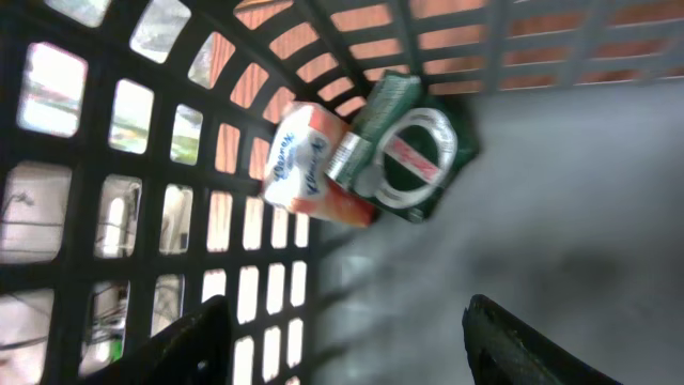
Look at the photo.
<question>Which one is more distant from the lens: pixel (65, 224) or pixel (395, 58)?
Options: pixel (65, 224) | pixel (395, 58)</question>
<answer>pixel (395, 58)</answer>
<question>What's the distance between pixel (456, 68) and pixel (395, 58)?
Options: 0.3in | 0.6in | 1.3in</question>
<answer>1.3in</answer>
<question>Tell me the distance from the viewpoint to pixel (456, 68).
Options: 11.3in | 6.9in</question>
<answer>6.9in</answer>
<question>Estimate the extra distance from the camera to pixel (361, 193) compared with pixel (495, 370).
Options: 4.0in | 1.9in</question>
<answer>4.0in</answer>
<question>Where along the depth axis is pixel (419, 45), counting from the camera?
Options: 20.4in | 11.3in | 37.1in | 6.2in</question>
<answer>6.2in</answer>
<question>Determine whether pixel (381, 173) is positioned at a distance of less than 10in from the camera.
Options: Yes | No</question>
<answer>Yes</answer>
